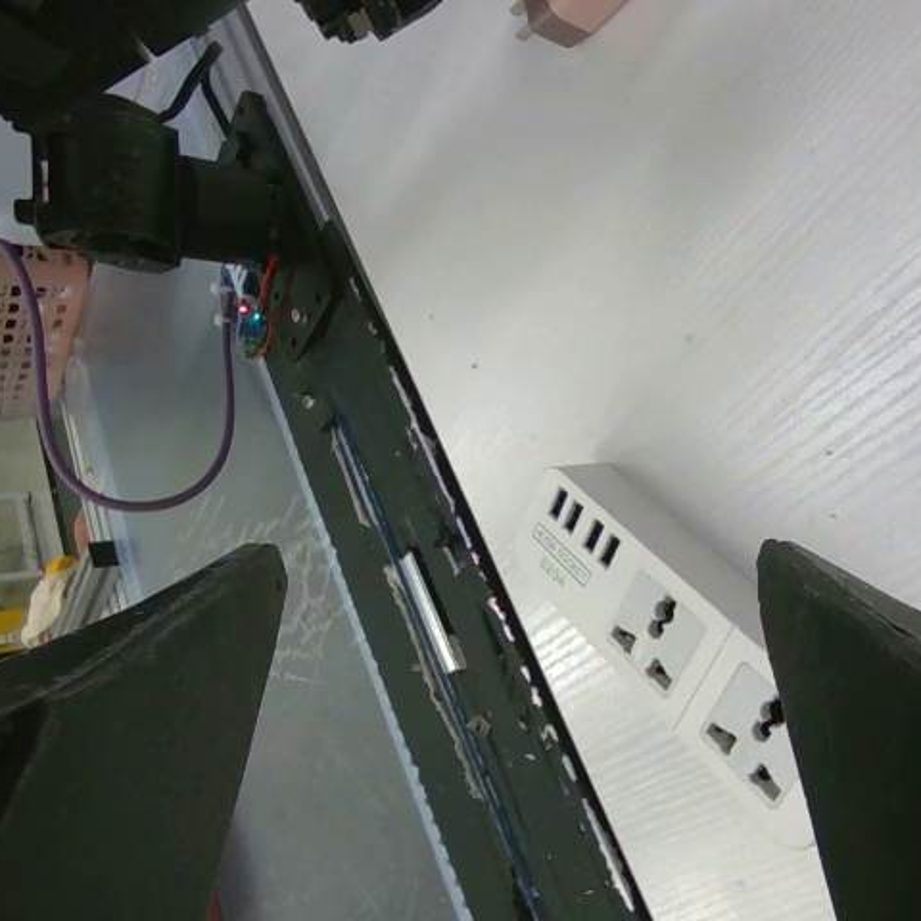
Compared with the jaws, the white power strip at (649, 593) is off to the right.
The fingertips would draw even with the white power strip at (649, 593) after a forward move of 67 millimetres.
